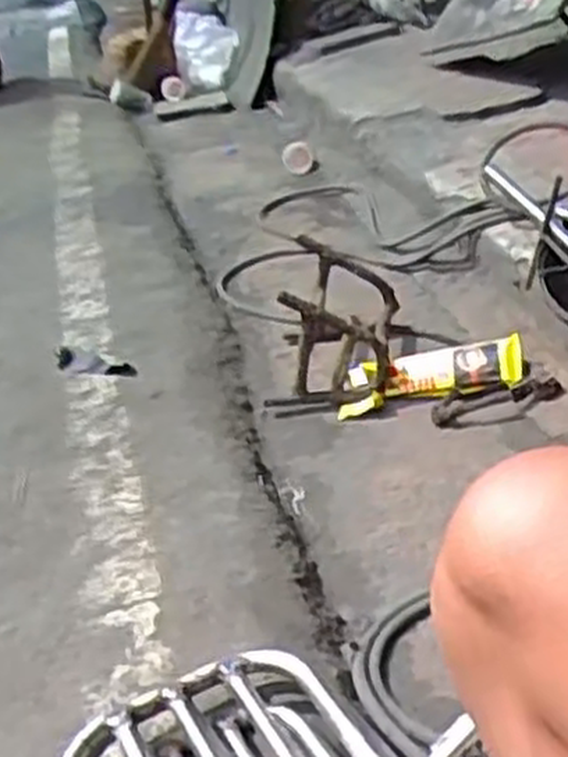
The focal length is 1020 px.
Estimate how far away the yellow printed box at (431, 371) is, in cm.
160.0
